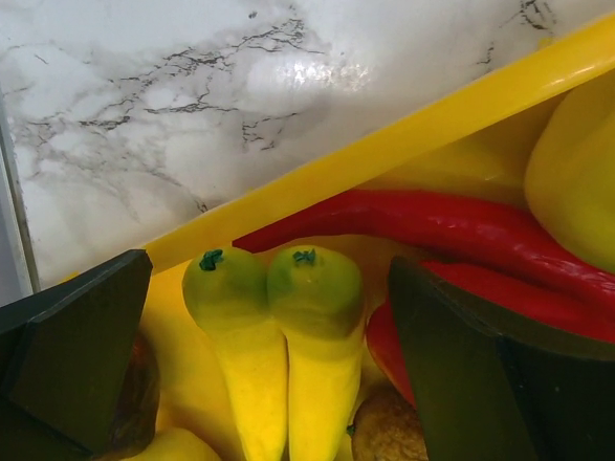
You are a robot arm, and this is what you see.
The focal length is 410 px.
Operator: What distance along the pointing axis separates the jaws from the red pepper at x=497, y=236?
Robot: 0.9 cm.
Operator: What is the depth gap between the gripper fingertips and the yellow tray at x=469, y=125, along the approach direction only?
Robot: 0.7 cm.
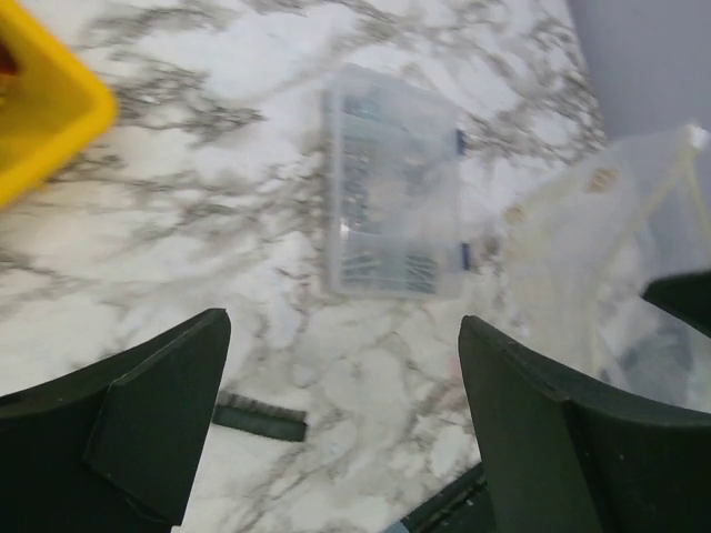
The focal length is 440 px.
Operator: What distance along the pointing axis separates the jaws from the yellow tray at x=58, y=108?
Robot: 17.9 cm.
